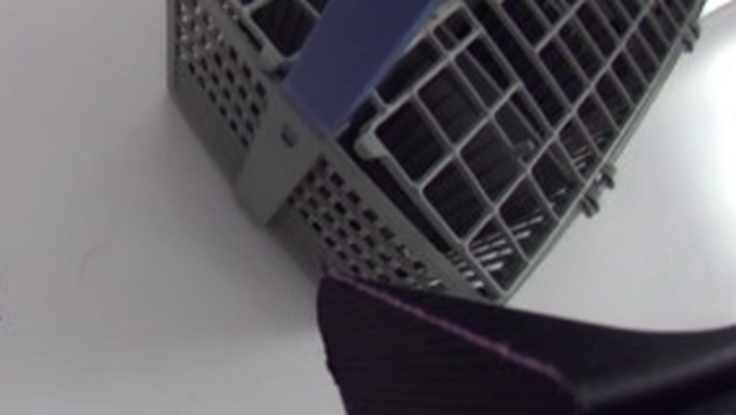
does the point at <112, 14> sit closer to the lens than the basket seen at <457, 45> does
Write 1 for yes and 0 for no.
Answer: 0
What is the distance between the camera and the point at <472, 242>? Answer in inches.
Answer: 6.3 inches
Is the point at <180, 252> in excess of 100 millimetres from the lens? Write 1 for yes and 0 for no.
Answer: 1
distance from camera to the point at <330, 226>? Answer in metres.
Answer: 0.195 metres
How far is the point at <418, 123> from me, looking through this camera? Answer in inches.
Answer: 6.1 inches
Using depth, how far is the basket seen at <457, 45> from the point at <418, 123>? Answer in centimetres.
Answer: 2.7 centimetres
